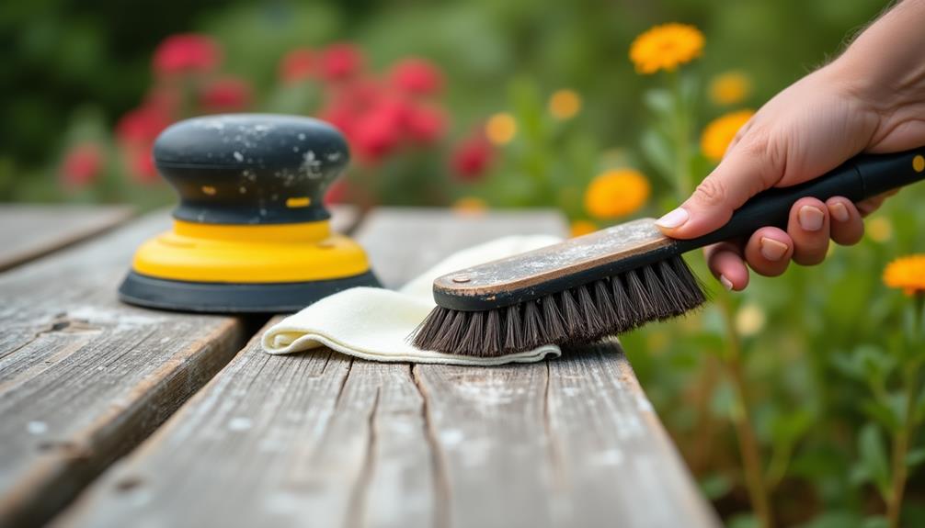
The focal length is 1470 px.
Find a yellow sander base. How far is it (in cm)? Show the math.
Position in the image: (244, 268)
Edge pixels: (129, 274), (367, 260)
Apparent size = √((367 - 129)² + (274 - 260)²) = 238 px
Actual size ≈ 14.4 cm
Depth = focal length · actual size / apparent size = 1470 · 14.4 / 238 = 88.9 cm
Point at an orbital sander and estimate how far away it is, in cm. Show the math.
Position in the image: (248, 219)
Edge pixels: (142, 306), (342, 136)
Apparent size = √((342 - 142)² + (306 - 136)²) = 262 px
Actual size ≈ 15.8 cm
Depth = focal length · actual size / apparent size = 1470 · 15.8 / 262 = 88.6 cm
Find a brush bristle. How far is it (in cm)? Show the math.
Position in the image: (567, 315)
Edge pixels: (415, 345), (701, 285)
Apparent size = √((701 - 415)² + (345 - 285)²) = 292 px
Actual size ≈ 15.4 cm
Depth = focal length · actual size / apparent size = 1470 · 15.4 / 292 = 77.5 cm
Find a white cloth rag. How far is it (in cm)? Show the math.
Position in the image: (393, 316)
Edge pixels: (263, 343), (557, 241)
Apparent size = √((557 - 263)² + (343 - 241)²) = 311 px
Actual size ≈ 16.8 cm
Depth = focal length · actual size / apparent size = 1470 · 16.8 / 311 = 79.4 cm
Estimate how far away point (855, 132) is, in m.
0.84
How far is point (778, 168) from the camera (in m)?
0.82
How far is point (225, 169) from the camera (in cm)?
86.8
